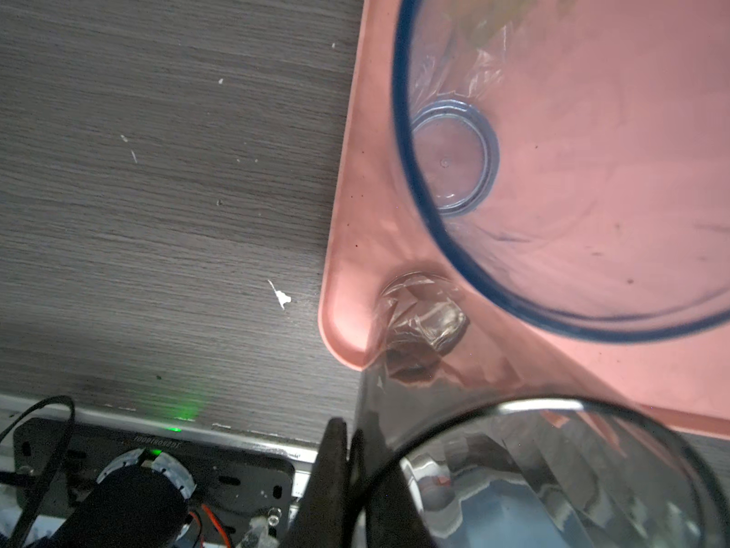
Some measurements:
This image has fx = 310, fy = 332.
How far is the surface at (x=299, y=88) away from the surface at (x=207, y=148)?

A string stretched from the surface at (x=299, y=88) to the surface at (x=207, y=148) would measure 0.066 metres.

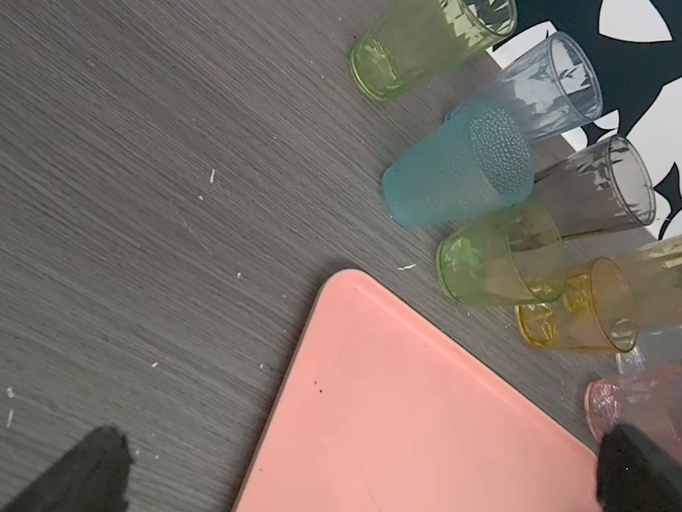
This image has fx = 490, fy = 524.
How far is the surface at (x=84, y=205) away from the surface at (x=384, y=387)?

A string stretched from the surface at (x=84, y=205) to the surface at (x=384, y=387) would measure 0.246 metres.

